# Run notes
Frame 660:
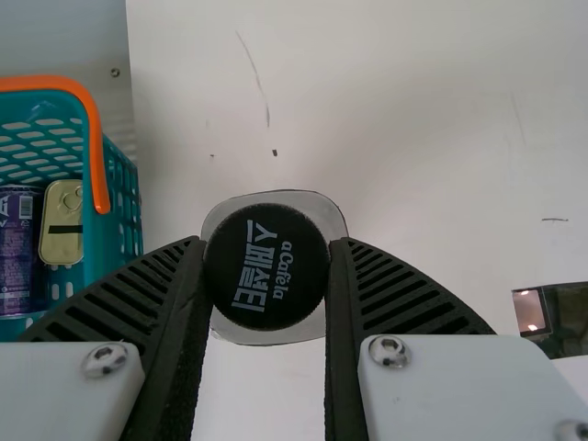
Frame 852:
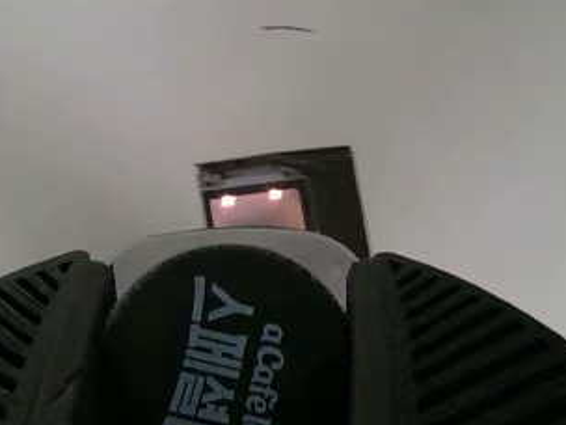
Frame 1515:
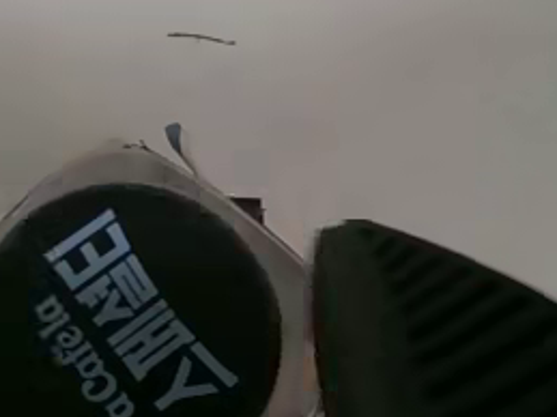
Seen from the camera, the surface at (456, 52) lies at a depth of 28.8 centimeters.
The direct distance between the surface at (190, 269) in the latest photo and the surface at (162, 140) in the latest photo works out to 16.5 centimeters.
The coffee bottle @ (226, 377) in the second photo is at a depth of 10.6 centimeters.
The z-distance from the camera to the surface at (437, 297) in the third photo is 10.7 centimeters.
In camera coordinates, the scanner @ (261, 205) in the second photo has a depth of 31.0 centimeters.
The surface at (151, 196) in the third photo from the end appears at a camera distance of 32.0 centimeters.
